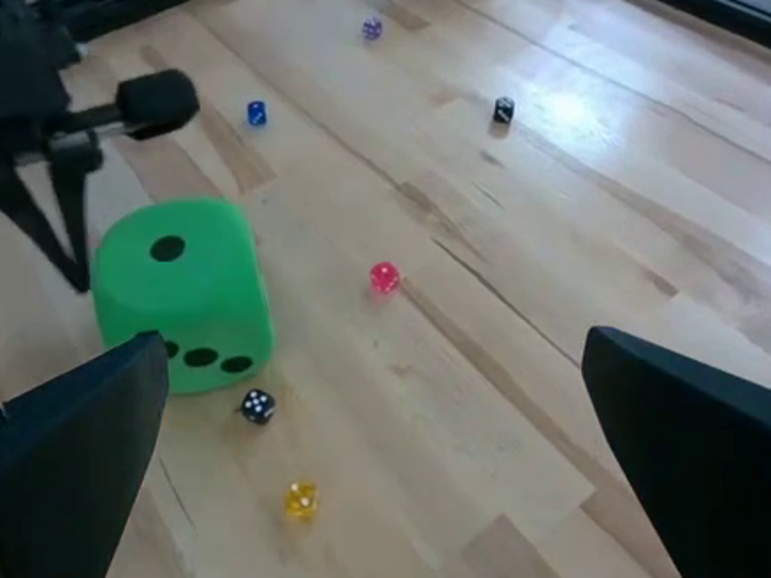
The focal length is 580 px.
How much jaw opening does the bright green die require, in centimetres?
7.8
